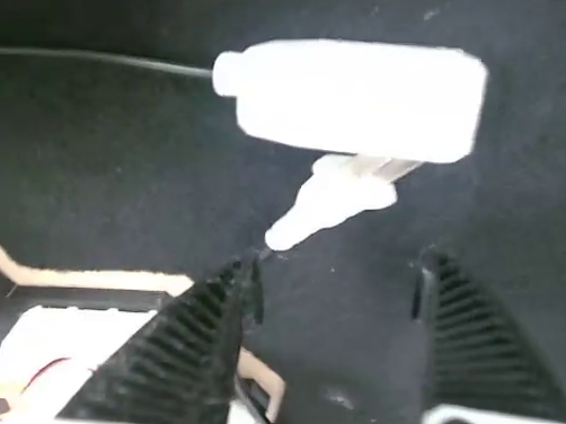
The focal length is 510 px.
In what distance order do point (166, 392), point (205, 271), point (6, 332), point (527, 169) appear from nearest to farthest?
point (166, 392) → point (527, 169) → point (205, 271) → point (6, 332)

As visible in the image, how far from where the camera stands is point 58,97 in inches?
5.66

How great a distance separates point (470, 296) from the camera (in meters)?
0.11

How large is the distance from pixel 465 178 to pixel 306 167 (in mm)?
44

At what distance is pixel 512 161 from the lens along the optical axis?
5.38 inches

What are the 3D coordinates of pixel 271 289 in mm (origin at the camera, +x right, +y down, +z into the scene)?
(-4, 26, 174)

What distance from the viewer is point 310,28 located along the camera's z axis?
0.408 ft

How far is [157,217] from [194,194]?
0.052 ft

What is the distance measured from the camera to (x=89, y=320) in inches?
7.36

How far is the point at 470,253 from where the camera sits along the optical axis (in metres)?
0.15

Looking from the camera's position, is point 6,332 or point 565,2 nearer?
point 565,2

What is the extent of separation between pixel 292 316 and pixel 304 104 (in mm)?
93

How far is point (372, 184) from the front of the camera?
134mm

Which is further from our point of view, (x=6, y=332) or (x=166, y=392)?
(x=6, y=332)

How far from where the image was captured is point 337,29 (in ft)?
0.41

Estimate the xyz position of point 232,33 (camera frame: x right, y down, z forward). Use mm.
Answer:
(-13, -45, 128)

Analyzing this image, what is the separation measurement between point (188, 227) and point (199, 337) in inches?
2.63

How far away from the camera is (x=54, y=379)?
17.0cm

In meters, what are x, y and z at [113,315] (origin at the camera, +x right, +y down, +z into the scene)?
(-0.061, 0.037, 0.187)

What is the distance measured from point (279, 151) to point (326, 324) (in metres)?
0.07

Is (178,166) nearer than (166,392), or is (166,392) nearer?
(166,392)

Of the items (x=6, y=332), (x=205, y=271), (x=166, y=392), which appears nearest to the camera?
(x=166, y=392)

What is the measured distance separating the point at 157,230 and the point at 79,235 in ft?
0.09
